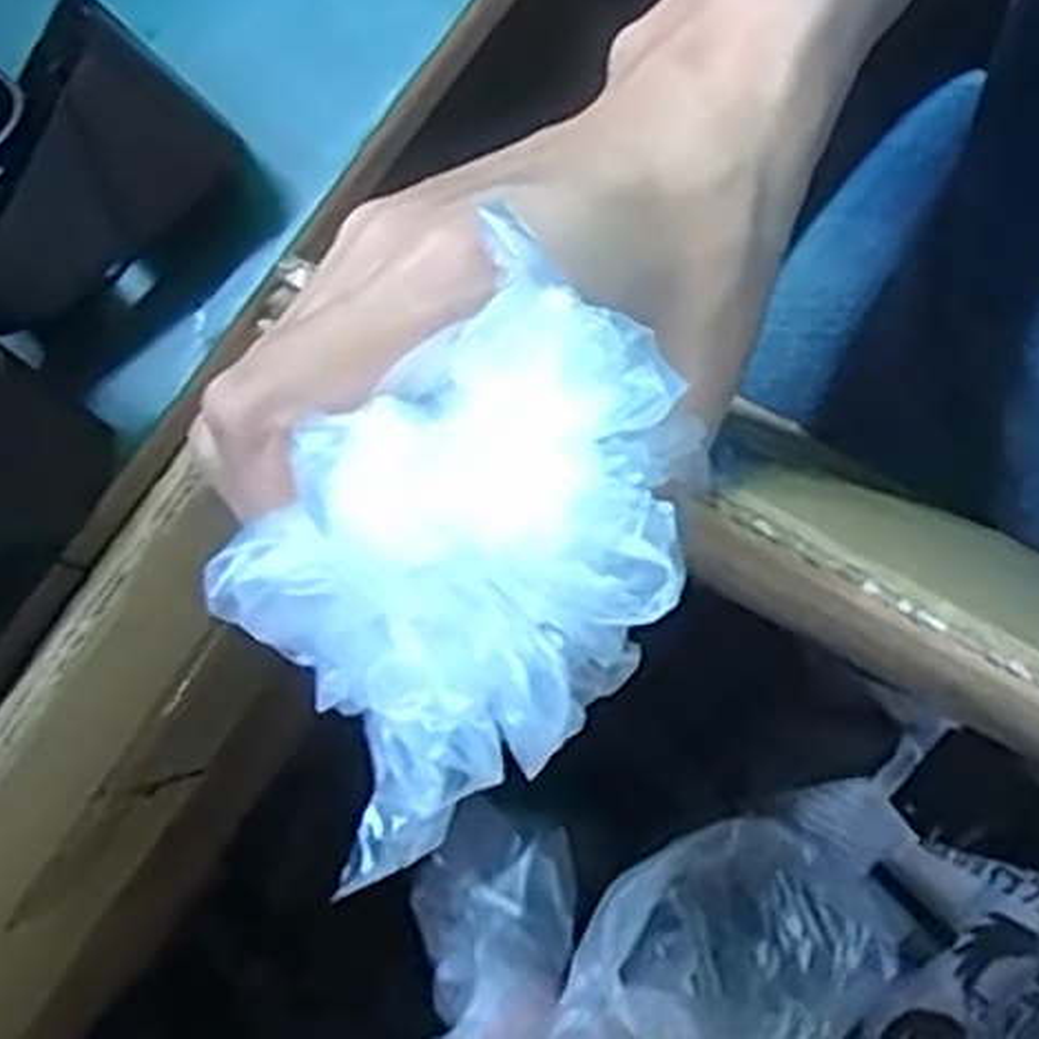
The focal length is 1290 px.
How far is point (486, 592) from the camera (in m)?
0.183
